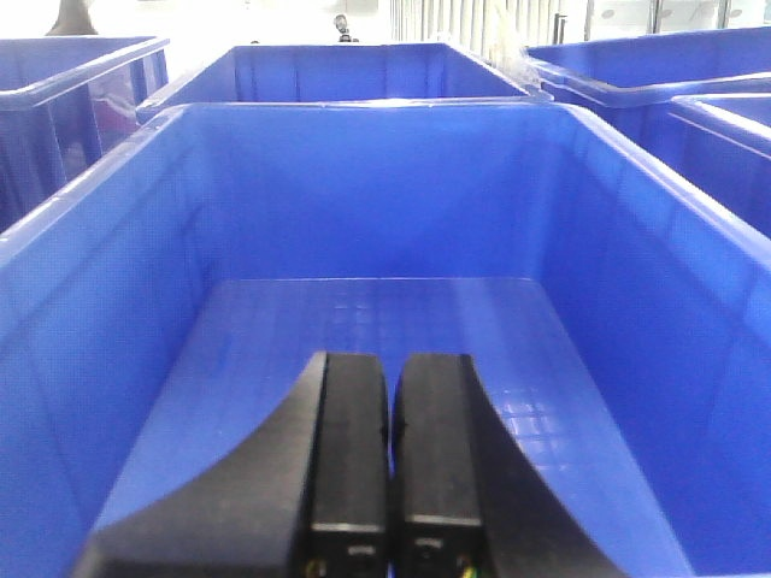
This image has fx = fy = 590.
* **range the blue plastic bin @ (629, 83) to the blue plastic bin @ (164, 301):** 78 centimetres
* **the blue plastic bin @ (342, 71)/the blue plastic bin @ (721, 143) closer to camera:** the blue plastic bin @ (721, 143)
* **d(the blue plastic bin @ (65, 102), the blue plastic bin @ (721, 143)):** 62 centimetres
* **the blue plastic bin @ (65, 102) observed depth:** 63 centimetres
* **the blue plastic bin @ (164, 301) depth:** 41 centimetres
